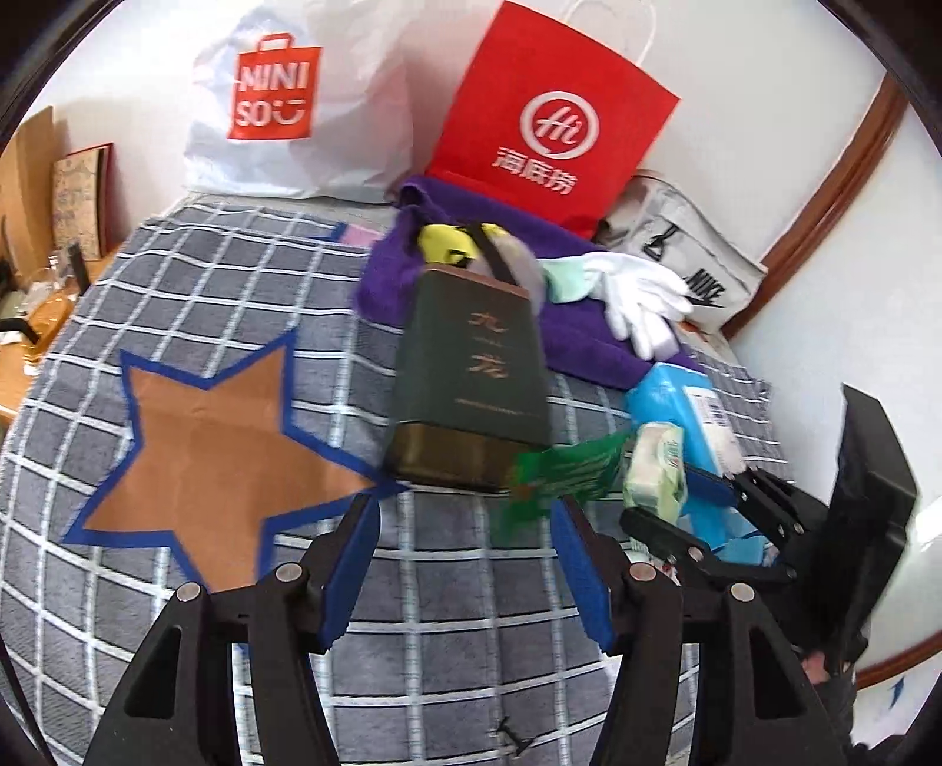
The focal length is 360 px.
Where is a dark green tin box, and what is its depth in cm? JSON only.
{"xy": [471, 377], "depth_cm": 17.1}
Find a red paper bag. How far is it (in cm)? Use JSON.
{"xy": [547, 118], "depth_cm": 28.5}
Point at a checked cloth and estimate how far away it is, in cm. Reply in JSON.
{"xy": [194, 277], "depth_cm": 20.6}
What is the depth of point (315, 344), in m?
0.218
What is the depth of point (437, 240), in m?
0.292
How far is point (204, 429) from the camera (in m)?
0.161
